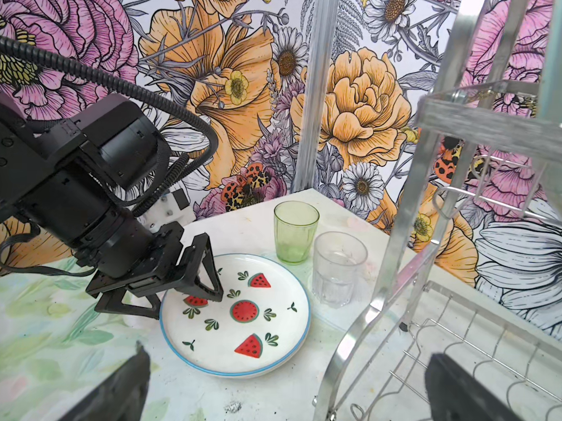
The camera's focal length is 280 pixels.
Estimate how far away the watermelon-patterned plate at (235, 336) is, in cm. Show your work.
Actual span ≈ 19.7 cm
Edges: (182, 359), (294, 276)
Span in pixels = √((294 - 182)² + (359 - 276)²) = 139 px
Distance = focal length × actual span / span in pixels = 280 × 19.7 / 139 = 39.7 cm
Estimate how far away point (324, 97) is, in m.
0.76
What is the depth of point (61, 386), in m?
0.32
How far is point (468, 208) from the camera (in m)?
0.54
